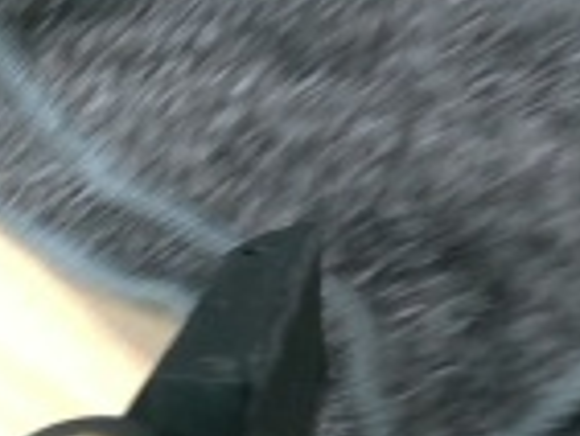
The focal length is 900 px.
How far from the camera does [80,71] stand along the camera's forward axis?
0.656 ft

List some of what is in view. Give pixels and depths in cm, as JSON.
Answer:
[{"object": "towel", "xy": [388, 6], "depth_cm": 19.4}]

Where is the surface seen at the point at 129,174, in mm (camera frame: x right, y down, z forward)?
(-31, -8, 185)

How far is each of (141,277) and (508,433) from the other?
7.3 centimetres

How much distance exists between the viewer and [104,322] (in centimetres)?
17.1

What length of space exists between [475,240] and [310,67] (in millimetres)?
53

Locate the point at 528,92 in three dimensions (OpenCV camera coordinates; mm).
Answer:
(49, -25, 177)

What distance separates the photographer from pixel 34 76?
202 mm

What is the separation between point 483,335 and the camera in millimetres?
155

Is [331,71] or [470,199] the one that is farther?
[331,71]

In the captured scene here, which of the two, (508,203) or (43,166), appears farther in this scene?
(43,166)

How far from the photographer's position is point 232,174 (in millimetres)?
181

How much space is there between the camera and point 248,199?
0.581ft

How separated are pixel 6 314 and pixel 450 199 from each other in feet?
0.280

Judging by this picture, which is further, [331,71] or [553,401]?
[331,71]

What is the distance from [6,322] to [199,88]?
0.060 metres

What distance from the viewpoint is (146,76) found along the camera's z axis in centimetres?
19.6

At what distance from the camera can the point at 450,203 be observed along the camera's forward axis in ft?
0.553
